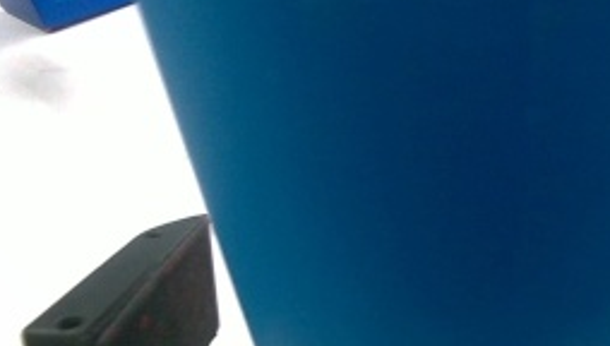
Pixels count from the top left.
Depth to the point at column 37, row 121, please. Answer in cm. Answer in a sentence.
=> The distance from the camera to the point at column 37, row 121 is 35.0 cm.
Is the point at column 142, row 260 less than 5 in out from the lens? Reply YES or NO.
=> YES
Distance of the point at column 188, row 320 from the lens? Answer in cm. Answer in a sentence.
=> The point at column 188, row 320 has a depth from the camera of 8.8 cm.
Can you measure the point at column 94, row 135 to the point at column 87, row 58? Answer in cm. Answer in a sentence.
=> The direct distance between the point at column 94, row 135 and the point at column 87, row 58 works out to 11.9 cm.
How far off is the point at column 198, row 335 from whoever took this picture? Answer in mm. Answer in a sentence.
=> The estimated depth of the point at column 198, row 335 from the camera is 91 mm.
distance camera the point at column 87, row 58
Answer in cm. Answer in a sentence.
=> The range from the camera to the point at column 87, row 58 is 41.4 cm.
